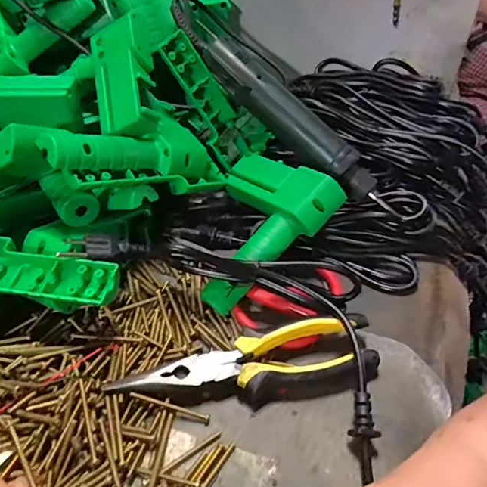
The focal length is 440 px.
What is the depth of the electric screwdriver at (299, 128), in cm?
43.2
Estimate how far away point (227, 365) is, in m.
0.309
